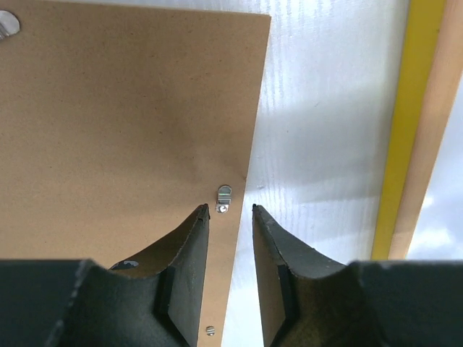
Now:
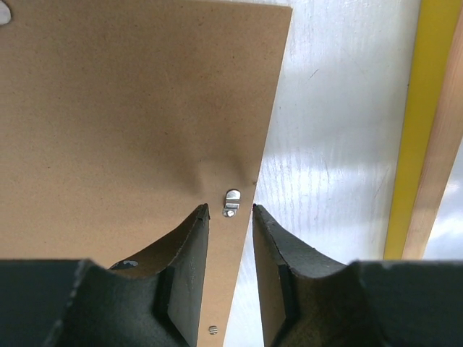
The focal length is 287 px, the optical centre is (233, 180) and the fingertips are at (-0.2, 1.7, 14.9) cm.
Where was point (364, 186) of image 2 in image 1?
[354, 198]
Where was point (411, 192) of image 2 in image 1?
[395, 204]
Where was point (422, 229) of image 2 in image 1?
[404, 237]
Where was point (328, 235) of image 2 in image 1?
[322, 242]
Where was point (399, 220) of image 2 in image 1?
[384, 230]
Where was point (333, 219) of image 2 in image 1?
[327, 228]
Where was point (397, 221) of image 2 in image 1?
[382, 231]
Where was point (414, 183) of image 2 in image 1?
[397, 196]
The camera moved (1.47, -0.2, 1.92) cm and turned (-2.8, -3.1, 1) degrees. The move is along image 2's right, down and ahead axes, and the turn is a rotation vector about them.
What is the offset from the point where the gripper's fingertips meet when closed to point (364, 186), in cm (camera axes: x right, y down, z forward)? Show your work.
Same point in image 1: (354, 198)
Lens distortion: small, but the point shifts too little to triangulate reliably
Estimated depth ≈ 16.9 cm
Right of the camera = (x - centre x) * depth / focal length = (364 - 233) * 16.9 / 287 = 7.7 cm
Down from the camera = (y - centre y) * depth / focal length = (186 - 180) * 16.9 / 287 = 0.4 cm
Offset = (right, down, depth) - fingertips = (7.7, 0.4, 16.9) - (-0.2, 1.7, 14.9) = (7.9, -1.3, 2.0) cm
Between the fingers? no
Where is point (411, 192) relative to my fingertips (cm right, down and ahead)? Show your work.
Same point in image 1: (395, 204)
Lens distortion: small
Corrected for the turn = (395, 204) rotated by (2.8, 3.1, -1) degrees = (416, 187)
Shift in x = 416 - 411 = 5 px, too small to triangulate
Estimated depth ≈ 15.7 cm
Right of the camera ≈ 9.9 cm
Down from the camera ≈ 0.7 cm
Offset = (right, down, depth) - fingertips = (9.9, 0.7, 15.7) - (-0.2, 1.7, 14.9) = (10.1, -1.0, 0.8) cm
Between the fingers? no
